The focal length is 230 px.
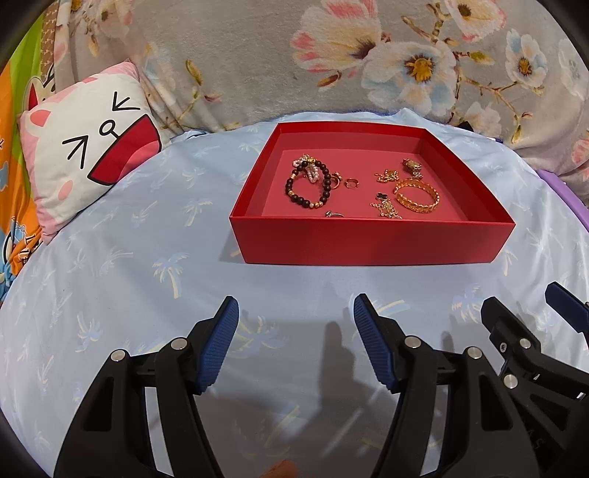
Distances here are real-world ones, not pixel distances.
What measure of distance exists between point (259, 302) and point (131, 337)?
0.110 m

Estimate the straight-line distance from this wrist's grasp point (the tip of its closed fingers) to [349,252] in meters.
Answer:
0.057

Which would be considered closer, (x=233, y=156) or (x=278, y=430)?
(x=278, y=430)

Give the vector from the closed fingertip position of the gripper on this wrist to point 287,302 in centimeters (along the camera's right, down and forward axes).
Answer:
(-0.5, 1.0, 2.4)

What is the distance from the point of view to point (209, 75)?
0.367 meters

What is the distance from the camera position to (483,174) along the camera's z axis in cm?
26.6

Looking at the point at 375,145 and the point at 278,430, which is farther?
the point at 375,145

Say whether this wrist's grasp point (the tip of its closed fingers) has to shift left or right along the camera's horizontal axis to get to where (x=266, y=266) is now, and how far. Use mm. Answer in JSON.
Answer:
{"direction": "left", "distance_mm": 22}

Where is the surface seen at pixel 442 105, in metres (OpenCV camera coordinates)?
(0.335, -0.303, 0.366)

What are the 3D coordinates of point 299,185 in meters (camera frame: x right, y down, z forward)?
(0.006, -0.064, 0.267)

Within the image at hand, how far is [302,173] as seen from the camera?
0.287 metres

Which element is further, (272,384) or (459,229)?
(459,229)

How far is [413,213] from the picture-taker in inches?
8.58

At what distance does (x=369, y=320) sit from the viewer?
0.093 m

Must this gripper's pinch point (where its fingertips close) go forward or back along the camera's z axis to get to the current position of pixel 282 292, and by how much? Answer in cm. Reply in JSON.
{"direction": "forward", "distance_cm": 3.1}

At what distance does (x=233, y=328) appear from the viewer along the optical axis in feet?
0.346

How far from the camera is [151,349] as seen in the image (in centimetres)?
12.5

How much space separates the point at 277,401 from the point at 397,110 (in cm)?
53.6

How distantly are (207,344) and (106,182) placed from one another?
0.441 m

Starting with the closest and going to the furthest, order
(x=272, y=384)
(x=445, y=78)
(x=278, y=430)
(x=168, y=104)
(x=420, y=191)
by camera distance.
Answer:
(x=278, y=430), (x=272, y=384), (x=420, y=191), (x=445, y=78), (x=168, y=104)

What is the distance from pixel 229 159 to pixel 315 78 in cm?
25.3

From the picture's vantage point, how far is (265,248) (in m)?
0.168

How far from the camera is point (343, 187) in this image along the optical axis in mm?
259

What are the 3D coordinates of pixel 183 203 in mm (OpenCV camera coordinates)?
(-143, -45, 264)

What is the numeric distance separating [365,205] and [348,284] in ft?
0.339

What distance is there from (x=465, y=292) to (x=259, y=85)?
0.494m

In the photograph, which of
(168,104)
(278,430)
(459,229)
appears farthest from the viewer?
(168,104)
